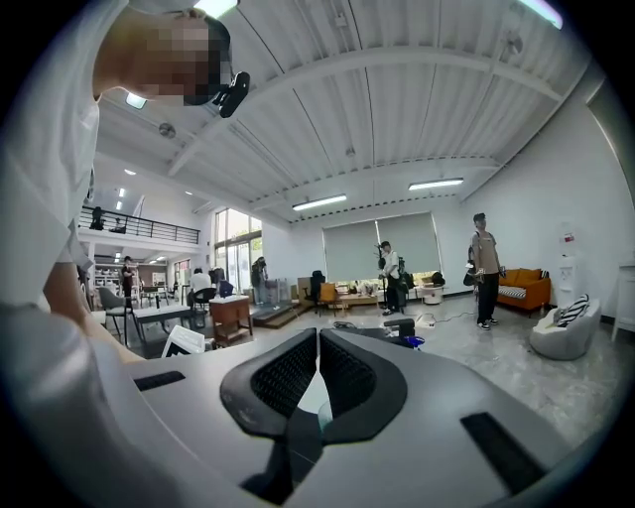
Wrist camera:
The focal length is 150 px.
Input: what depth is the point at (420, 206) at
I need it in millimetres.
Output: Approx. 3821 millimetres.
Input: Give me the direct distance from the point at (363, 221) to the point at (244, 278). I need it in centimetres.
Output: Approx. 501.8 centimetres.
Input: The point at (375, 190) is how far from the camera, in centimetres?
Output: Approx. 332.0 centimetres.
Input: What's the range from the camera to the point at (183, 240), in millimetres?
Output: Approx. 5570 millimetres.
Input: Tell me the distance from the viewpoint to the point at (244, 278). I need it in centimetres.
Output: Approx. 574.7 centimetres.
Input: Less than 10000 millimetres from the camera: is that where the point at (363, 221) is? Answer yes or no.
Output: Yes.
